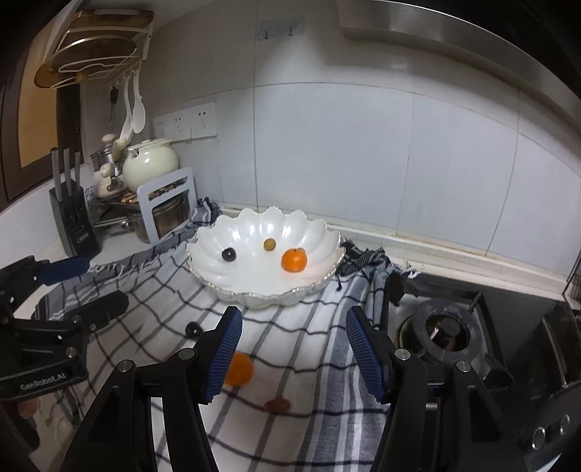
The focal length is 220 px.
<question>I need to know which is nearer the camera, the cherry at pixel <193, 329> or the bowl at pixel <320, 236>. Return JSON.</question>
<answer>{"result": "cherry"}</answer>
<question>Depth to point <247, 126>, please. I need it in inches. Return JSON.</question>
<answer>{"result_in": 17.8}</answer>
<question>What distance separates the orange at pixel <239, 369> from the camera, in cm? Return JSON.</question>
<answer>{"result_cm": 22.6}</answer>
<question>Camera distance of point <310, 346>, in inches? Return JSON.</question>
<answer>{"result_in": 11.3}</answer>
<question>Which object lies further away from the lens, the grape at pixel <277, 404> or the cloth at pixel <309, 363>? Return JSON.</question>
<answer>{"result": "cloth"}</answer>
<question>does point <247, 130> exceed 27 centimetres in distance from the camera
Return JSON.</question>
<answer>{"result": true}</answer>
